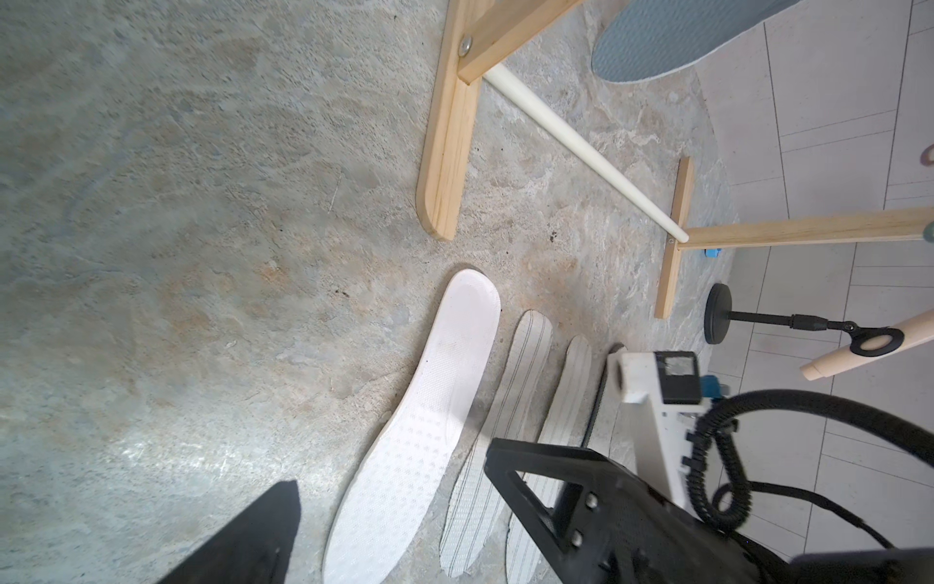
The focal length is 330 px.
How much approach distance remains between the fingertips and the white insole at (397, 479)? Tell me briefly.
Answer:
Roughly 3.5 in.
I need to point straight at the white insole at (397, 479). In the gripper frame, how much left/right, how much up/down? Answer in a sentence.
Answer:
It's 1.5 in left and 4.6 in down in the gripper's frame.
